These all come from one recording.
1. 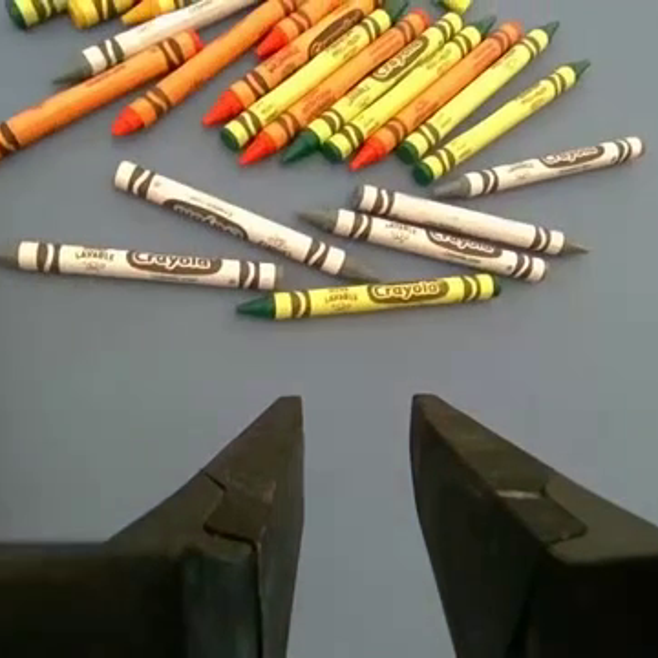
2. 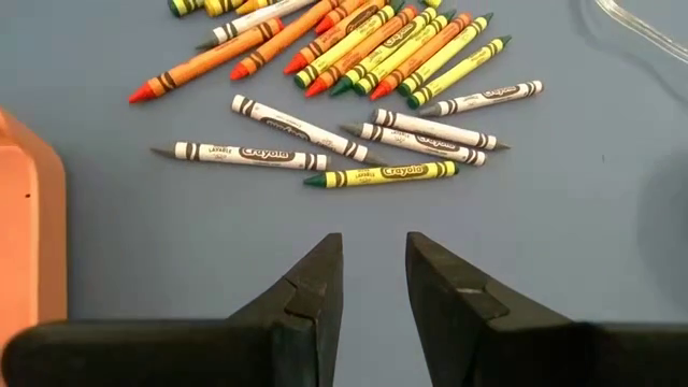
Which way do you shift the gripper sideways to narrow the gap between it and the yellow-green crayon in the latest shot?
right
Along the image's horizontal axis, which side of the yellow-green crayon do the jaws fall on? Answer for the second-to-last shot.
left
